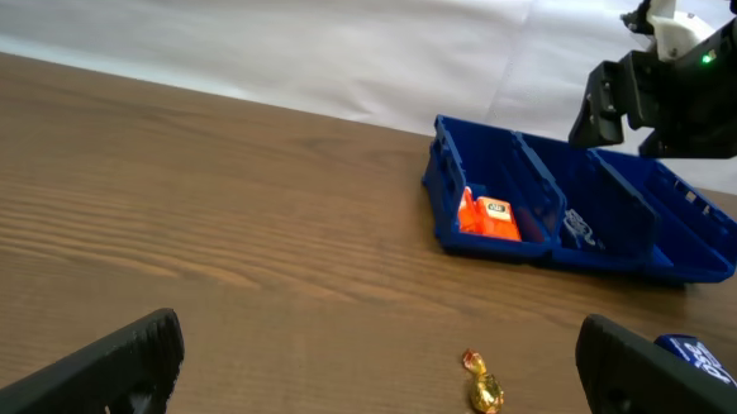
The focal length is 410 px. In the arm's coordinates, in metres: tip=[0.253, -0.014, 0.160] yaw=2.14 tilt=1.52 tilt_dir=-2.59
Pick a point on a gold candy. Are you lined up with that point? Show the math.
Gold candy: at (485, 390)
Spot straight below the gripper: below the image
Gap right in the image: about 0.106 m
Gap up in the image: about 0.104 m
Image right, in the arm's axes = (cos(yaw), sin(yaw)) = (cos(2.14), sin(2.14)) = (-0.539, 0.842)
Image up, in the arm's axes = (-sin(yaw), cos(yaw)) = (-0.842, -0.539)
Move = gap right * image right + gap up * image up = 0.106 * (-0.539, 0.842) + 0.104 * (-0.842, -0.539) = (-0.145, 0.033) m
New position = tip + move = (0.253, -0.014) + (-0.145, 0.033) = (0.108, 0.019) m
Distance to move = sqrt((-0.145)^2 + 0.033^2) = 0.149 m
Lined up (within 0.02 m)? 0.149 >= 0.02, so no
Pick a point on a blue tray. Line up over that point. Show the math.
Blue tray: at (600, 180)
Spot straight below the gripper: below the image
Gap right in the image: about 0.262 m
Gap up in the image: about 0.351 m
Image right, in the arm's axes = (cos(yaw), sin(yaw)) = (cos(2.14), sin(2.14)) = (-0.539, 0.842)
Image up, in the arm's axes = (-sin(yaw), cos(yaw)) = (-0.842, -0.539)
Move = gap right * image right + gap up * image up = 0.262 * (-0.539, 0.842) + 0.351 * (-0.842, -0.539) = (-0.437, 0.031) m
New position = tip + move = (0.253, -0.014) + (-0.437, 0.031) = (-0.184, 0.017) m
Distance to move = sqrt((-0.437)^2 + 0.031^2) = 0.438 m
Lined up before the move (within 0.02 m)? 0.438 >= 0.02, so no
